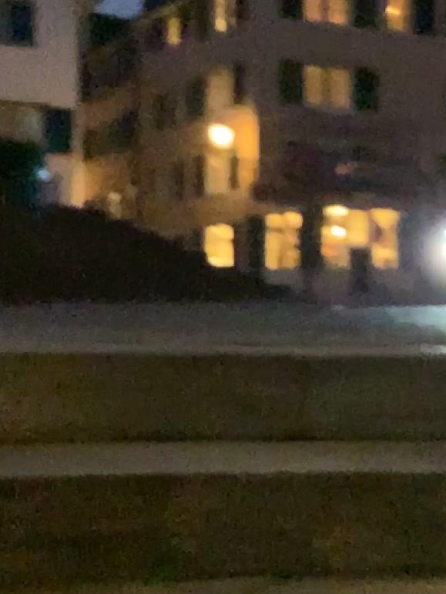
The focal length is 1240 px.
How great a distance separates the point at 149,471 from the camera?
1.85 meters

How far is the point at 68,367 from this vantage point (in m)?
2.17

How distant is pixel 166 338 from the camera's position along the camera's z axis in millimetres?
2244

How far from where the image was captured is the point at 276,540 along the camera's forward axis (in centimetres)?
189

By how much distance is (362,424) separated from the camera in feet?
7.37
